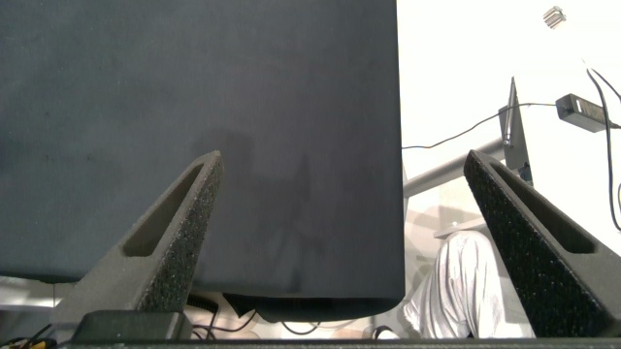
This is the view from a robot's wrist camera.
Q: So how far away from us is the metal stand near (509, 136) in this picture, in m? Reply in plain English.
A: The distance from the camera to the metal stand near (509, 136) is 0.717 metres.
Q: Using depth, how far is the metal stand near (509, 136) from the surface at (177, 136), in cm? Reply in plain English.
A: The direct distance between the metal stand near (509, 136) and the surface at (177, 136) works out to 70.6 centimetres.
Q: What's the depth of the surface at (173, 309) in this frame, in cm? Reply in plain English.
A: Looking through the camera, the surface at (173, 309) is about 8.2 centimetres away.
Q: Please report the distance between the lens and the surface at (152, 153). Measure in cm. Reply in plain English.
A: The distance from the camera to the surface at (152, 153) is 33.2 centimetres.
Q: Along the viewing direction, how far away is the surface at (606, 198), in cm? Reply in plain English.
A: The distance between the lens and the surface at (606, 198) is 65.5 centimetres.
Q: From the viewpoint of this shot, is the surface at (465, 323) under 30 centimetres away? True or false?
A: false
